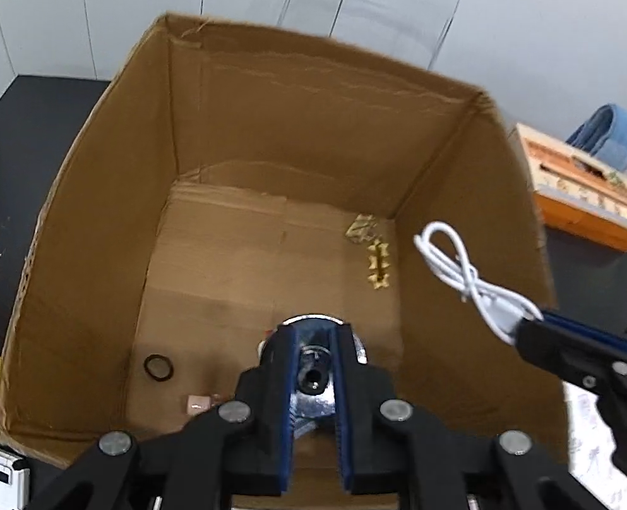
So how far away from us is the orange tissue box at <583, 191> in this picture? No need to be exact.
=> 51 centimeters.
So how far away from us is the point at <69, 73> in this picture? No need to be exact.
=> 117 centimeters.
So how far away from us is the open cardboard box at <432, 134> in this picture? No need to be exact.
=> 34 centimeters.
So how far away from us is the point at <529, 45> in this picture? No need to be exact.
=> 105 centimeters.
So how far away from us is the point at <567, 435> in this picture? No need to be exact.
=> 16 centimeters.
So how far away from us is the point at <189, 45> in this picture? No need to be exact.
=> 26 centimeters.
